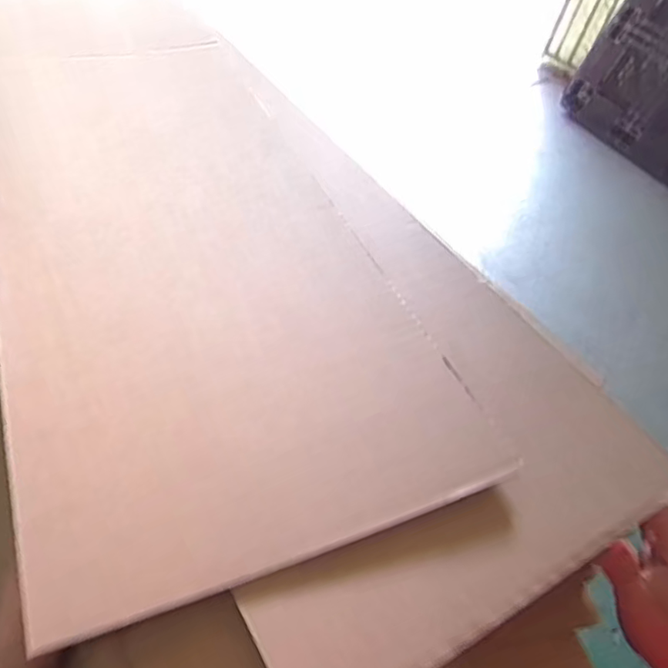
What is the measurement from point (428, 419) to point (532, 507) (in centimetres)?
8.1

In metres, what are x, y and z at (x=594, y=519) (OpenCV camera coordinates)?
(0.157, 0.113, 0.335)

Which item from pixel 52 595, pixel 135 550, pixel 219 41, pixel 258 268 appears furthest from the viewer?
pixel 219 41

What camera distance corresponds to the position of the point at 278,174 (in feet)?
1.74

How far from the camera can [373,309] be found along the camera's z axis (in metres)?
0.42

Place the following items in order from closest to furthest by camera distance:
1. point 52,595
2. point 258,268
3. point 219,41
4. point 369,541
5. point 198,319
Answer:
point 52,595, point 369,541, point 198,319, point 258,268, point 219,41

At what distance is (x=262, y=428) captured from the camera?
34.1cm

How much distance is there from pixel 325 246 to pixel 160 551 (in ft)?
0.93

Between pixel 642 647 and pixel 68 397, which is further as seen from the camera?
pixel 642 647

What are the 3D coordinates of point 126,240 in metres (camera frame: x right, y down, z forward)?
(-0.171, -0.077, 0.439)

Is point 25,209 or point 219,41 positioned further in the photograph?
point 219,41

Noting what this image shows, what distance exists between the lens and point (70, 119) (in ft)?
1.75

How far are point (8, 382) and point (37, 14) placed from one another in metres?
0.60

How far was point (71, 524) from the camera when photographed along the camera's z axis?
0.882 ft

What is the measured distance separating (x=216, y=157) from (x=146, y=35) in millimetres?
300

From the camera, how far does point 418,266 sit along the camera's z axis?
46.1 centimetres

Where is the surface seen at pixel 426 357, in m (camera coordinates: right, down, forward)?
(0.066, 0.017, 0.397)

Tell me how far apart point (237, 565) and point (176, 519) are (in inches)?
1.68

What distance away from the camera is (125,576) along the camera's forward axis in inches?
10.24

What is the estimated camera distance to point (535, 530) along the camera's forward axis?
32.7cm

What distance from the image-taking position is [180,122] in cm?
57.1

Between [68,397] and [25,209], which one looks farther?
[25,209]

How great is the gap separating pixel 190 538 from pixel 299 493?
0.219 ft
